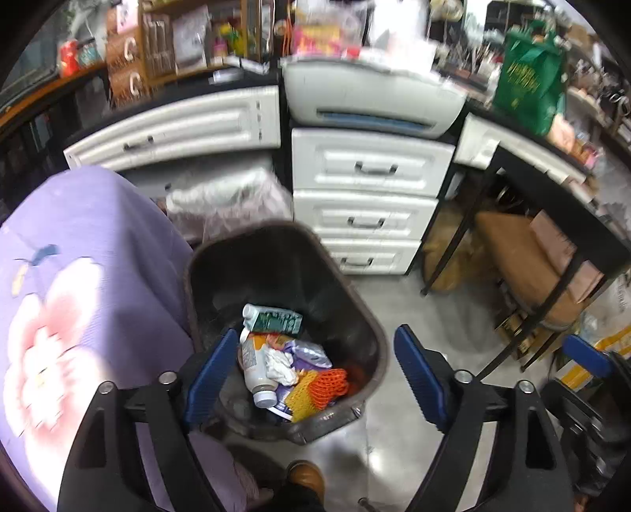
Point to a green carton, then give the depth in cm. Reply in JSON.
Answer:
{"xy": [276, 319], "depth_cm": 49.5}

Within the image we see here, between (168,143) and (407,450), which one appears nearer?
(168,143)

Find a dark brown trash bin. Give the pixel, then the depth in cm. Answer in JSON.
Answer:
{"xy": [357, 299], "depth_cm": 29.2}

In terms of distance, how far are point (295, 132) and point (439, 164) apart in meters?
0.387

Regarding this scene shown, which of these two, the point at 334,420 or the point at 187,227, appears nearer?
the point at 334,420

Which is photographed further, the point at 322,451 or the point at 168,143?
the point at 322,451

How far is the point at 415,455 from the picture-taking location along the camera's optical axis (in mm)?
542

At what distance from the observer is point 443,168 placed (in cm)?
56.6

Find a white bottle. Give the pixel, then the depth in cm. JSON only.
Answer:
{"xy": [254, 368], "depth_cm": 38.9}

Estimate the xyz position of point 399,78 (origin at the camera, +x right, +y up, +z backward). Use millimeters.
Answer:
(166, 372, -357)

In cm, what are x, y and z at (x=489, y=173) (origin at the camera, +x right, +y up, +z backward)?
(44.6, 23.5, -47.3)

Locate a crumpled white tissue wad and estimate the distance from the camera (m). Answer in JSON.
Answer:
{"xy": [280, 364], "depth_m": 0.406}

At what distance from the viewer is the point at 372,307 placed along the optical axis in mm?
891

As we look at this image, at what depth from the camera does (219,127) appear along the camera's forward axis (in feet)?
1.549

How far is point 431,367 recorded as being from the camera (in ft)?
0.252

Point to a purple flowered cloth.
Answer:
[79,295]

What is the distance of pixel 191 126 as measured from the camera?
0.458 m

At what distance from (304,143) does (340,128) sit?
0.094m

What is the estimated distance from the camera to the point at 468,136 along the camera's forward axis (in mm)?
490

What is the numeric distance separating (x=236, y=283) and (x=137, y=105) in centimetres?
56.6

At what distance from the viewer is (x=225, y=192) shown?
22.92 inches

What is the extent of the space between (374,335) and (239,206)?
19.46 inches
